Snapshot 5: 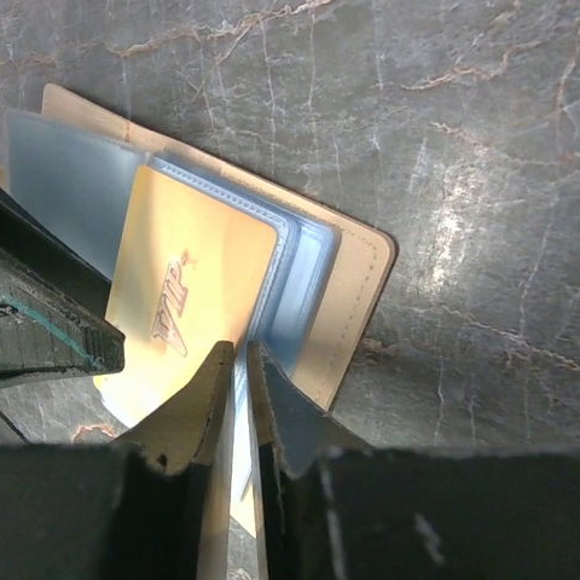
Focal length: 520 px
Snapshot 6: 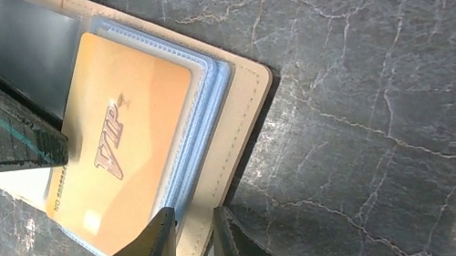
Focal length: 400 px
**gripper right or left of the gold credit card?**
right

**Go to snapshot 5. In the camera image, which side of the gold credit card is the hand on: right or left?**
right

